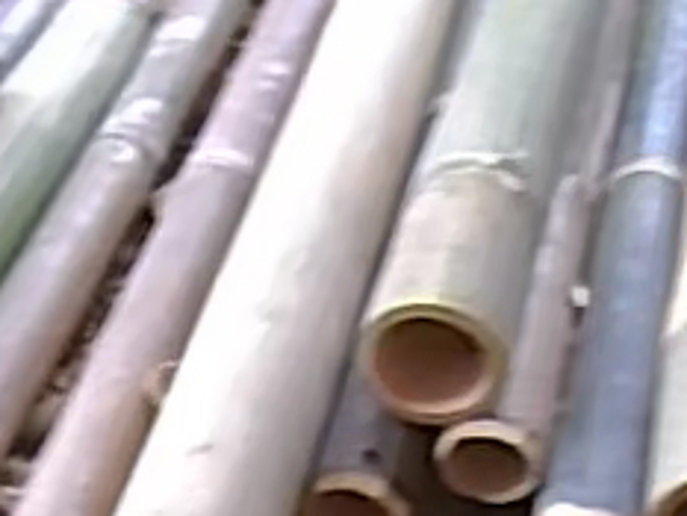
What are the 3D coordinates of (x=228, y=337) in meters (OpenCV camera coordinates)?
(-0.057, 0.040, 0.830)

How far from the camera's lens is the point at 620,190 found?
3.284 feet

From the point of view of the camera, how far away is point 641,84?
3.632 ft

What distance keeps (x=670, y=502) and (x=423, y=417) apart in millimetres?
138

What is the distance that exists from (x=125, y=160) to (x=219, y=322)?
0.873 ft

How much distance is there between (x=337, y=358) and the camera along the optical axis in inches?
32.68

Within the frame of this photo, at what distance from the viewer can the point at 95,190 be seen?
1.050 m

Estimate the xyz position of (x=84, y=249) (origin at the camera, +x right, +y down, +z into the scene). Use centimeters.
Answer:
(-15.6, -0.5, 100.7)

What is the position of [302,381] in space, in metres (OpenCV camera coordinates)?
(-0.020, 0.060, 0.806)

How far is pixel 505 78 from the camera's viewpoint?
957 millimetres

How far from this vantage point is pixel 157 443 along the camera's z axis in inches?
31.01

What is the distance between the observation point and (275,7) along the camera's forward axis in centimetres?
119.6

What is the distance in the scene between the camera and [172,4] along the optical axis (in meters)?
1.232

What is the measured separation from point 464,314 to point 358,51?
0.288 metres

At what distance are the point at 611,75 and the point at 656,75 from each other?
3.4 cm

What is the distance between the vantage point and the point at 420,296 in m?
0.797
